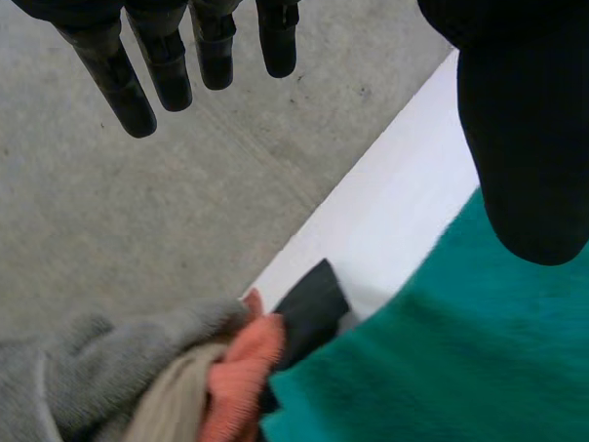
How much more depth does the spot at x=151, y=288 have than the spot at x=136, y=408? Tell me briefly.
Answer: 31.4 cm more distance.
What distance separates the spot at x=304, y=92 from the camera? Tell me briefly.
Answer: 63.5 cm, roughly.
Along the viewing direction, how far away is the spot at x=467, y=180? Tell me briefly.
Answer: About 34.3 cm.
Give me the depth of the spot at x=370, y=173. Tell me briefly.
Answer: 56.8 cm from the camera.
quick check: the spot at x=343, y=287 or the spot at x=30, y=220 closer to cam? Answer in a sentence.
Answer: It looks like the spot at x=343, y=287 is nearer.
The spot at x=304, y=92 to the spot at x=370, y=173, how far? Tell me briefly.
Answer: About 18.4 cm.
